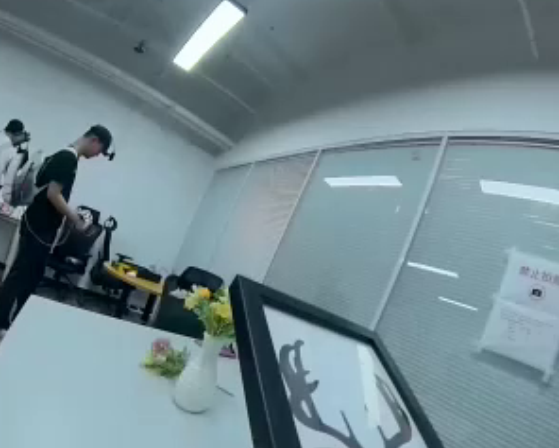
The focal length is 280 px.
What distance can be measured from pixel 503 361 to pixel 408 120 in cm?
169.6

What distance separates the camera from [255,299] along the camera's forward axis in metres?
0.159

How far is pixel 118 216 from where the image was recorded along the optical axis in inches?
147.75

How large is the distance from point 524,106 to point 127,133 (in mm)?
4342

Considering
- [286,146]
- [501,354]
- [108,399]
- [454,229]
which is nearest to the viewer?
[108,399]

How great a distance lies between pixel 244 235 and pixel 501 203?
7.270ft

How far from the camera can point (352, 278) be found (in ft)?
5.427

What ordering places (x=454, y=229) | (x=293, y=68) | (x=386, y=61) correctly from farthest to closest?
(x=293, y=68) → (x=386, y=61) → (x=454, y=229)

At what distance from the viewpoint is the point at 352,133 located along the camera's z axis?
7.822 ft

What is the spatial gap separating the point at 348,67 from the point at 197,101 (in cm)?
226.4

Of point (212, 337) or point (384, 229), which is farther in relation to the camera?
point (384, 229)

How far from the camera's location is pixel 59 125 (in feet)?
10.995

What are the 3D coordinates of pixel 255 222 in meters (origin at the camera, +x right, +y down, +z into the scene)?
(-0.232, -0.023, 2.837)

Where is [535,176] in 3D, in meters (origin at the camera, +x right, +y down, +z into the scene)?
(1.237, -0.313, 1.155)

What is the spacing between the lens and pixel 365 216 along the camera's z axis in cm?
182.7

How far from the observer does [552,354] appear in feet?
2.473

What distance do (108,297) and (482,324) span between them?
4.174 meters

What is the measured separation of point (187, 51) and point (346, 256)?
262.2 cm

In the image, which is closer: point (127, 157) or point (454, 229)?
point (454, 229)

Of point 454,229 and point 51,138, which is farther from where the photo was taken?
point 51,138

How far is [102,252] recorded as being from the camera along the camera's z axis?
346.8cm

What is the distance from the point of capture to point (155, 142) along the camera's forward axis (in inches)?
162.28

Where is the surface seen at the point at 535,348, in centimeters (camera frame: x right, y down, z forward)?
(102.3, 42.3, 81.1)
